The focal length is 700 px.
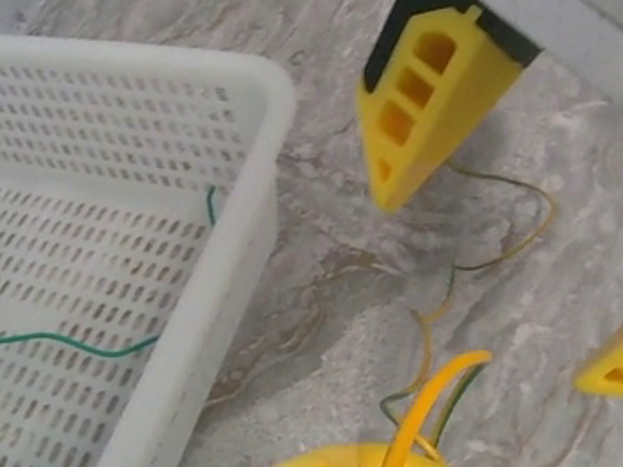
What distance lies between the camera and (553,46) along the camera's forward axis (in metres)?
0.102

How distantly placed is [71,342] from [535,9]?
342 millimetres

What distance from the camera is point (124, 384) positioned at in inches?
14.97

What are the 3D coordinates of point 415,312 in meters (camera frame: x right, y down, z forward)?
(0.054, 0.041, 0.362)

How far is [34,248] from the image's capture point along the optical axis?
0.454m

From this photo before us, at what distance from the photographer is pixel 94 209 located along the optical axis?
45.9 centimetres

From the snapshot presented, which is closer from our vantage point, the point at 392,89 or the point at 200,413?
the point at 392,89

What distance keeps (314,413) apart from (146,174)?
0.610 ft

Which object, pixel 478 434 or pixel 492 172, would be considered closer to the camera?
pixel 478 434

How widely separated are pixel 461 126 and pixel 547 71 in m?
0.255

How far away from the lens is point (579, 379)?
0.177 m

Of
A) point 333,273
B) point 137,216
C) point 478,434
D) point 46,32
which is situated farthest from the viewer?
point 46,32

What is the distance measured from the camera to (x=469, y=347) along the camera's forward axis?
343 millimetres

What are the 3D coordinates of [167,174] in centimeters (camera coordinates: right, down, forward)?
(-8.7, -3.6, 42.8)

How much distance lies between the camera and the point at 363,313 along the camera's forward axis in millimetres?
370

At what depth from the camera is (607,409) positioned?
0.309 meters

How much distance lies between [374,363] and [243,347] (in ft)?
0.243

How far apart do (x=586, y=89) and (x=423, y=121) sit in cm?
27.0

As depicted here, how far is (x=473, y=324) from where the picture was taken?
1.144ft

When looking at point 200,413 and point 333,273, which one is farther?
point 333,273

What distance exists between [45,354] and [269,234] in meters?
0.147

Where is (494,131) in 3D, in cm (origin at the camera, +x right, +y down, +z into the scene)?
(11.0, -6.1, 41.0)

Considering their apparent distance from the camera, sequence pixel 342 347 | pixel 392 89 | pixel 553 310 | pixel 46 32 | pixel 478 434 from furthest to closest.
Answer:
pixel 46 32
pixel 342 347
pixel 553 310
pixel 478 434
pixel 392 89
